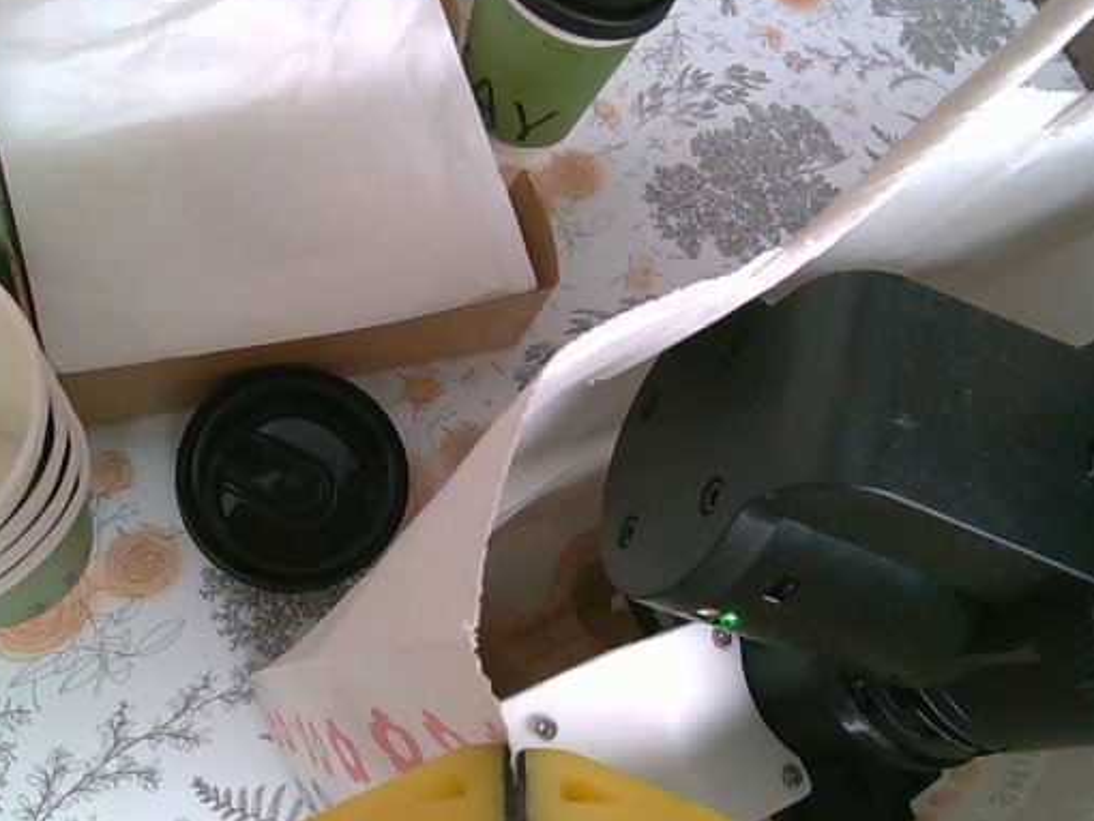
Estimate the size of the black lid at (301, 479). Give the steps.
True span ≈ 8.9 cm
Edges: (176, 479), (406, 479)
Span in pixels = 406 - 176 = 230 px
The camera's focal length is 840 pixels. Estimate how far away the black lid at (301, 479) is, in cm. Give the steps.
Distance = focal length · true span / span in pixels = 840 · 8.9 / 230 = 32.5 cm
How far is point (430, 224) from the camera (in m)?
0.36
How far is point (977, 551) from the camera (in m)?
0.12
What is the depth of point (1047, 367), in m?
0.12
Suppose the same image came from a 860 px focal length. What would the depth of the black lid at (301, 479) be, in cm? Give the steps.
Distance = focal length · true span / span in pixels = 860 · 8.9 / 230 = 33.3 cm
